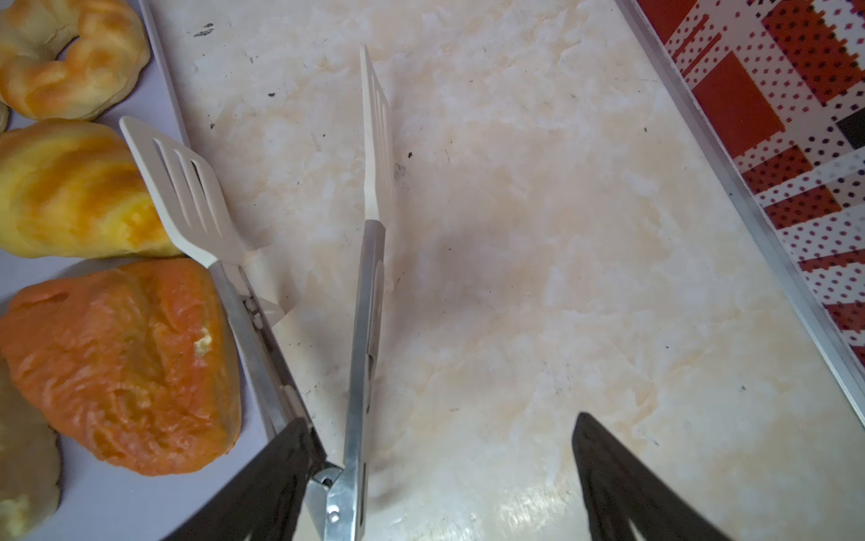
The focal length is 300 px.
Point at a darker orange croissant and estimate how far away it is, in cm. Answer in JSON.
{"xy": [118, 350], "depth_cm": 15.0}
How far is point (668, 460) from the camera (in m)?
0.168
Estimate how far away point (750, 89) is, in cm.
22.2
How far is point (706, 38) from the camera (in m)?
0.237
